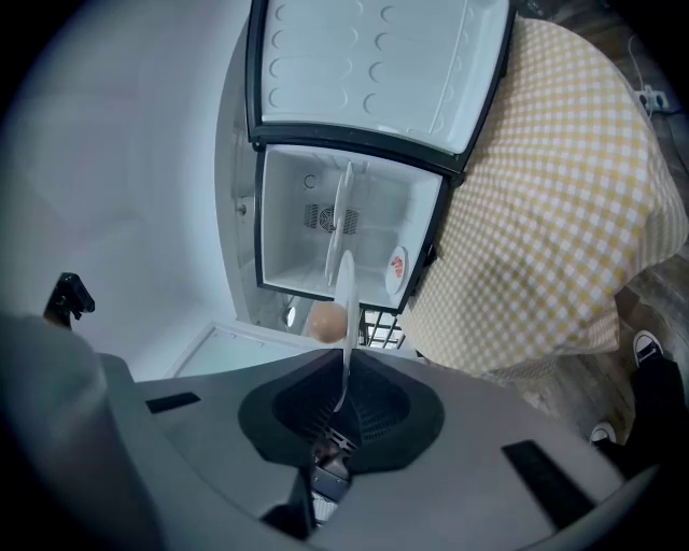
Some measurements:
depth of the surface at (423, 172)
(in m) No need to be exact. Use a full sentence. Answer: The surface at (423, 172) is at a depth of 0.31 m.
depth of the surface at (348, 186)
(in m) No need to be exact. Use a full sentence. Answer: The surface at (348, 186) is at a depth of 0.38 m.
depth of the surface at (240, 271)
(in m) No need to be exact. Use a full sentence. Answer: The surface at (240, 271) is at a depth of 1.62 m.
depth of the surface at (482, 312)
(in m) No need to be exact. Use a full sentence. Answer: The surface at (482, 312) is at a depth of 0.22 m.
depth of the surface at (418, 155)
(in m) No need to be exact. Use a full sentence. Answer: The surface at (418, 155) is at a depth of 0.26 m.
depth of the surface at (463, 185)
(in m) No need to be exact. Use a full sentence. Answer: The surface at (463, 185) is at a depth of 0.30 m.
